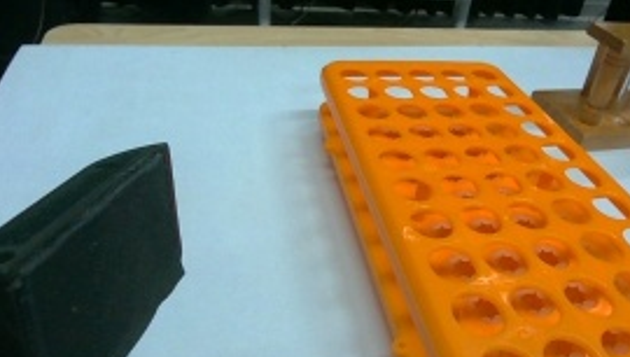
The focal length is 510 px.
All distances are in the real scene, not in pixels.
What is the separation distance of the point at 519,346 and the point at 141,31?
454 mm

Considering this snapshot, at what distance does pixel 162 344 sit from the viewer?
0.212 m

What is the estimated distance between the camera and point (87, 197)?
0.244 feet

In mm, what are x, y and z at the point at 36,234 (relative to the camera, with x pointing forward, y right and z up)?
(66, -33, -7)

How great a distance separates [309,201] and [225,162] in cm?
6.0

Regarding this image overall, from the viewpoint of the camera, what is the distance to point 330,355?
0.211 meters

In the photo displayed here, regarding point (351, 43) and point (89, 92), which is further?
point (351, 43)

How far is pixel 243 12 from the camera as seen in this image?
2.215 meters

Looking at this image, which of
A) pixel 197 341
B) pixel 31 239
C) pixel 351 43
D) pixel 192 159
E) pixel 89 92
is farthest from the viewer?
pixel 351 43

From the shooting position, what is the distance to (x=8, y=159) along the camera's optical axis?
300 millimetres

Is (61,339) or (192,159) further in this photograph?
(192,159)

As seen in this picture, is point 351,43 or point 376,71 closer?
point 376,71

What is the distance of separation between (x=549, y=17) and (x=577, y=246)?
2.757 meters

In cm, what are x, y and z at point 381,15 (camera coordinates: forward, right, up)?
(230.1, 31.1, 76.1)

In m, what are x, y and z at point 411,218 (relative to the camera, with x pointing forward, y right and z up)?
(0.207, 0.040, -0.016)

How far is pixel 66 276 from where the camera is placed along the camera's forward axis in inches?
2.63

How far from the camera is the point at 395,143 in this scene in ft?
0.821

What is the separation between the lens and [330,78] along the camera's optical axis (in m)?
0.304

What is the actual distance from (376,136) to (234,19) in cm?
201.7

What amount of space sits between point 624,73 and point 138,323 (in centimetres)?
36.6

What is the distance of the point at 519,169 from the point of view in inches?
9.38

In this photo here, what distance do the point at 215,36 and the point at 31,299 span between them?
47.1cm

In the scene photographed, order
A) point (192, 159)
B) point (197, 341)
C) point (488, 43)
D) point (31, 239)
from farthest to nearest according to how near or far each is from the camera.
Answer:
point (488, 43)
point (192, 159)
point (197, 341)
point (31, 239)
